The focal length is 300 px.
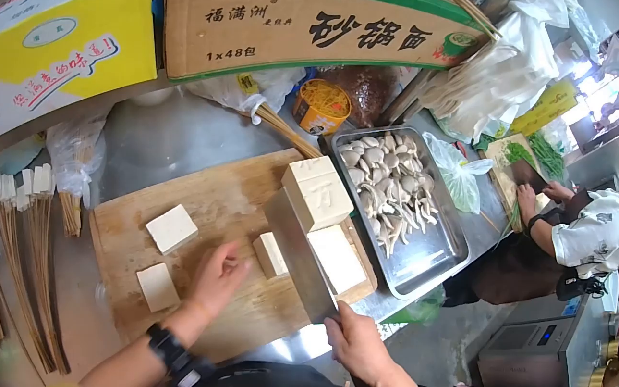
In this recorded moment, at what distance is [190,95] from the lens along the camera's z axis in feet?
2.035

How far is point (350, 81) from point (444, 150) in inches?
13.25

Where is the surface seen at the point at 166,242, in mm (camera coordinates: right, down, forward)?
(-220, 72, 414)

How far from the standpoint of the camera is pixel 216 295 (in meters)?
0.344

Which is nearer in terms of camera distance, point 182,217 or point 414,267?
point 182,217

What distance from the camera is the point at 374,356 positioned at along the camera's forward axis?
31.6 cm

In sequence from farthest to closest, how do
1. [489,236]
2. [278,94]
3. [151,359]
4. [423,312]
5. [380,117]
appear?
[423,312] > [489,236] > [380,117] > [278,94] > [151,359]

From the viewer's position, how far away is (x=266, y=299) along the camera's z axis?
482mm

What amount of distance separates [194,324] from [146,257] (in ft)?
0.642

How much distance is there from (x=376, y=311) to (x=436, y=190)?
378 millimetres

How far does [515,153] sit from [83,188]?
1414mm

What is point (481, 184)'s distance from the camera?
0.879 m

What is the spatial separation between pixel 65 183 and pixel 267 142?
42.8 cm

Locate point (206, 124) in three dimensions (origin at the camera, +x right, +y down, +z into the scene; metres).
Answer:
(-0.220, -0.152, 0.602)

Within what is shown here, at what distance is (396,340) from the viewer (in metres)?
1.511

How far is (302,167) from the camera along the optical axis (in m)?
0.522

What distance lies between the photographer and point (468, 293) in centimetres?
115.7

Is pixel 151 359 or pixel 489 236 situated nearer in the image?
pixel 151 359

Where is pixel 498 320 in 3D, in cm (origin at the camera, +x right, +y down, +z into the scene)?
(156.1, 96.4, 187.4)

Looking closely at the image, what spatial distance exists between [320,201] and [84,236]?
449 mm

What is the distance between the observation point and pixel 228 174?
0.538 meters

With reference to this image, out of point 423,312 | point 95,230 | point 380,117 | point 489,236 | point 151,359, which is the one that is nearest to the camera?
point 151,359
